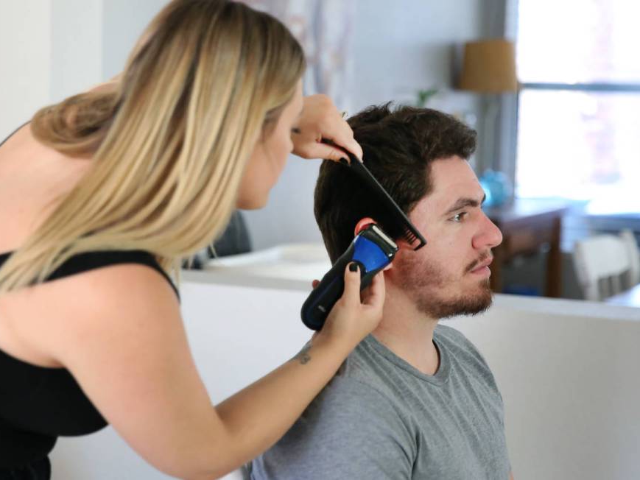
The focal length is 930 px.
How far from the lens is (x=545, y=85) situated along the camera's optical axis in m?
5.52

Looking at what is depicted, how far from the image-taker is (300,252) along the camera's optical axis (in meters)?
3.20

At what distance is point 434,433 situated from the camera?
114 cm

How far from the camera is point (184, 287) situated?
1.97m

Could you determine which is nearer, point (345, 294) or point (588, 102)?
point (345, 294)

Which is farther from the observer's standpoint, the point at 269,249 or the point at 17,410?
the point at 269,249

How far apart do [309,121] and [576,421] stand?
902 mm

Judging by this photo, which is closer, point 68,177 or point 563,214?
point 68,177

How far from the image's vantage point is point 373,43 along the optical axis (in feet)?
14.5

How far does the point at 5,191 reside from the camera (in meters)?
0.92

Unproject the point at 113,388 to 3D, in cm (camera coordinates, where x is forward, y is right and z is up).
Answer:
(81, -18, -13)

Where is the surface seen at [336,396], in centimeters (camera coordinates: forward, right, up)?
(108, 2, -18)

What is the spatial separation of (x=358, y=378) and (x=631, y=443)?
78 centimetres

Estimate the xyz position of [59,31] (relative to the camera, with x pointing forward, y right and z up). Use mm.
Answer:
(2115, -596, 477)

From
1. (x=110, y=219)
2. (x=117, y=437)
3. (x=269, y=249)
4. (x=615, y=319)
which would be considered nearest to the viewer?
(x=110, y=219)

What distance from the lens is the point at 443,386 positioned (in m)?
1.23

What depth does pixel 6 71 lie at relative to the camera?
2.15 metres

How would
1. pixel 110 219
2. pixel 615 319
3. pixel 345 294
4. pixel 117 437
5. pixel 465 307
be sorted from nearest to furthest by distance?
pixel 110 219 → pixel 345 294 → pixel 465 307 → pixel 615 319 → pixel 117 437

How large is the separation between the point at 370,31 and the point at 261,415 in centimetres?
367

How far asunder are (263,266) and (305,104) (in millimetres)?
1775

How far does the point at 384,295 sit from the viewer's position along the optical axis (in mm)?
1074

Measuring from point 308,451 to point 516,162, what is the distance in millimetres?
4829

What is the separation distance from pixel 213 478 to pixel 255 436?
0.21 feet
